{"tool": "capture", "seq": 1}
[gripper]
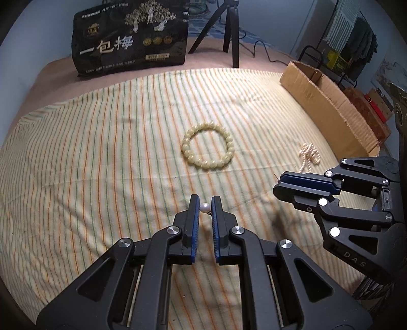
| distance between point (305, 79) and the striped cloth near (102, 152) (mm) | 340 |
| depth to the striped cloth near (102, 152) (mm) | 145 |
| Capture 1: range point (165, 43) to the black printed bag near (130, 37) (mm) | 69 |
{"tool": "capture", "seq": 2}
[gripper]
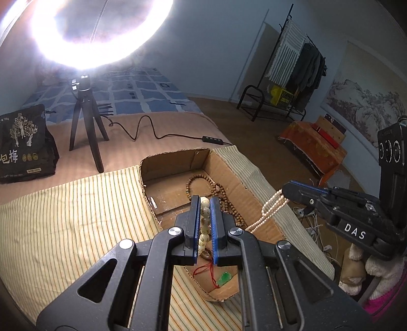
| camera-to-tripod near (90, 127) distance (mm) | 251 |
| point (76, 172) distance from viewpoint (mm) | 260 |
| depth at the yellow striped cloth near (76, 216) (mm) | 193 |
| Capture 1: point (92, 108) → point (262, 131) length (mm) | 240 |
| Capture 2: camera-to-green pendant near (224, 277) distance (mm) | 197 |
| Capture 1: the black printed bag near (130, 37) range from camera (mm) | 203 |
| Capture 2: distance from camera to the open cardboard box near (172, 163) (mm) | 317 |
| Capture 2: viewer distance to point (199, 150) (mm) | 338 |
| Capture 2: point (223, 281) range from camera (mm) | 192 |
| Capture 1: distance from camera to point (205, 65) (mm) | 285 |
